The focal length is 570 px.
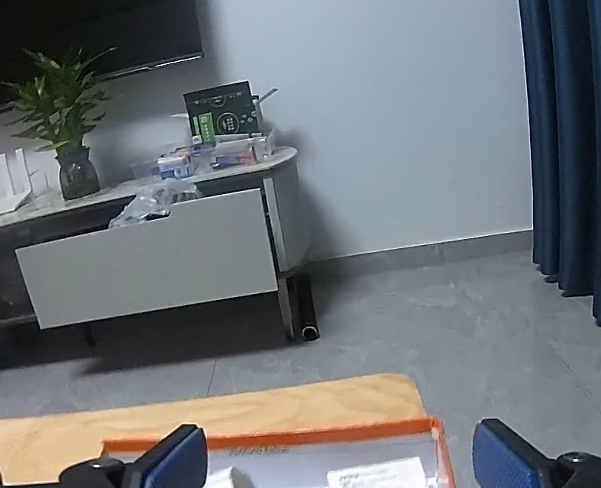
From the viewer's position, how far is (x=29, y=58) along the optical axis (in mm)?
1436

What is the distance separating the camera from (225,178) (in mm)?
1298

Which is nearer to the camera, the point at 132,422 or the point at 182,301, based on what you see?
the point at 132,422

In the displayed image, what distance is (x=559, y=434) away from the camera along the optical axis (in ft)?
2.925

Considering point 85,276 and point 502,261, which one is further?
point 502,261

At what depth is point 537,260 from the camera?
157.0 cm

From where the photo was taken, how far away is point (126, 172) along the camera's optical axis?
1.595 m

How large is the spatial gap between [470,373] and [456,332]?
185mm

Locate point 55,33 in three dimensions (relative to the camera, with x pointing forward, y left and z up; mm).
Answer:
(1425, 697, 604)

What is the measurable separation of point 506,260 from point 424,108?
53.4cm

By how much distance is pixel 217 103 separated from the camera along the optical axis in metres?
1.509

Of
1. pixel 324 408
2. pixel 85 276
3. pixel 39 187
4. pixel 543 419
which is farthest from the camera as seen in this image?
pixel 39 187

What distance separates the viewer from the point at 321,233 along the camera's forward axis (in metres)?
1.729

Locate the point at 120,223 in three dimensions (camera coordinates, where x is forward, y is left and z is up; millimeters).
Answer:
(1230, 405, 51)

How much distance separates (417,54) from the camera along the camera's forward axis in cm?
156.5

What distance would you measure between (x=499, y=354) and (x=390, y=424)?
95.3 centimetres

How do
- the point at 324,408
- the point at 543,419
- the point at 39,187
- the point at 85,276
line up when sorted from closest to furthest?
1. the point at 324,408
2. the point at 543,419
3. the point at 85,276
4. the point at 39,187

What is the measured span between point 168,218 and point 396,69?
805 millimetres

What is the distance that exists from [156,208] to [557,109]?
0.987 metres

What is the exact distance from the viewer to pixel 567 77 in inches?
47.10

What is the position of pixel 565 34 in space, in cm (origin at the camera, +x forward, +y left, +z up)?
(116.5, -60.9, 50.6)

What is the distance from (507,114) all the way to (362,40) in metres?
0.491

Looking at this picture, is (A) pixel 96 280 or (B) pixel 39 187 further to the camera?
(B) pixel 39 187
